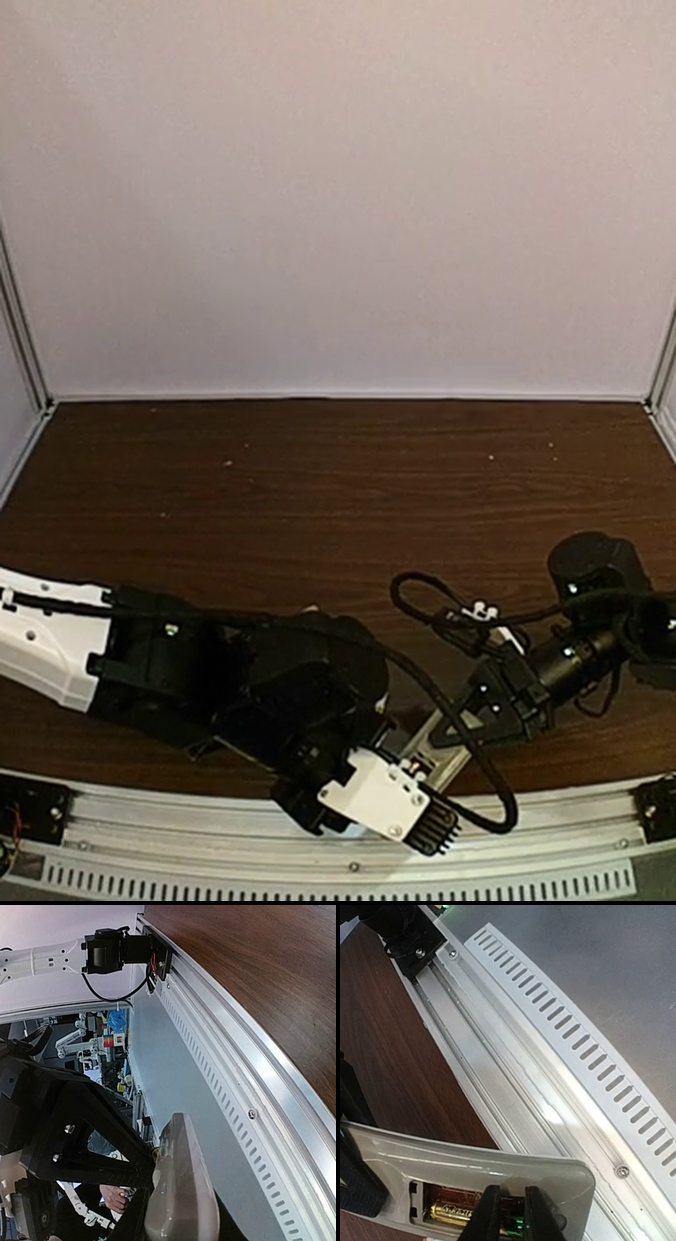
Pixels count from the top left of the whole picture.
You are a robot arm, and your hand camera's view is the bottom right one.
Reaching the remote at <487, 1158> means the fingers travel 1.0 cm to the left, 1.3 cm up and 0.9 cm forward.
The three-part move needed to put the fingertips on the battery at <448, 1210> is 2.7 cm to the left, 1.1 cm down and 0.1 cm back.
